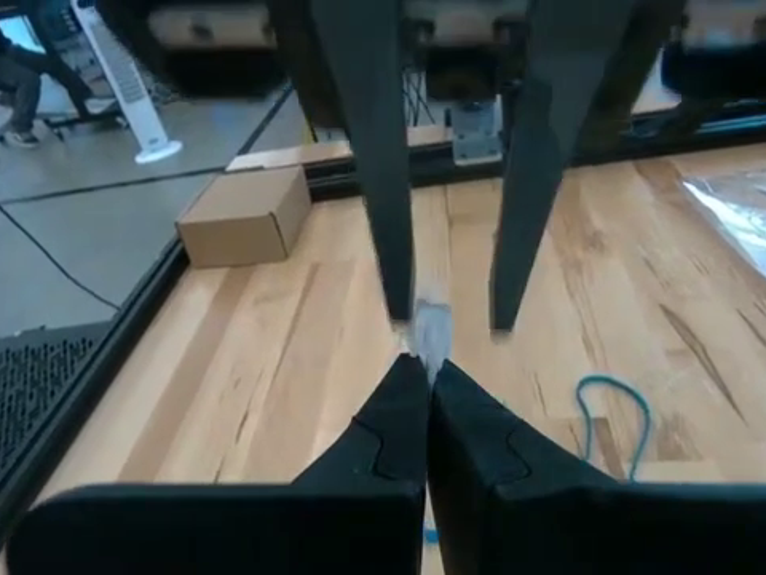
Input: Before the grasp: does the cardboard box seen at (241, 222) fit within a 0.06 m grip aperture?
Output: no
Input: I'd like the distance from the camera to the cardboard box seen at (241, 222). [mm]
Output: 487 mm
